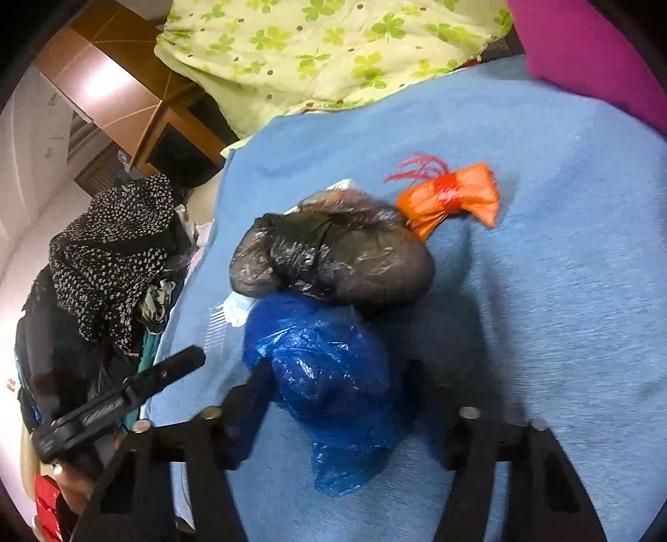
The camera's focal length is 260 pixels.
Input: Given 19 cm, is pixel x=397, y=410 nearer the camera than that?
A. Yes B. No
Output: A
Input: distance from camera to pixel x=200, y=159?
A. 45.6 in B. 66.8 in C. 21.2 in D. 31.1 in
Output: D
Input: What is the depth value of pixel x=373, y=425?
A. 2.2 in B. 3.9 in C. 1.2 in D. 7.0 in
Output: B
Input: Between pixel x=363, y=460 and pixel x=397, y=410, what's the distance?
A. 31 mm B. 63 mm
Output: A
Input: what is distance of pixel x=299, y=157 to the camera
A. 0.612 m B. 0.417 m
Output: B
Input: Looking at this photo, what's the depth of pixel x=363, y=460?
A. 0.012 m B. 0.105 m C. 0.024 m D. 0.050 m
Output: B
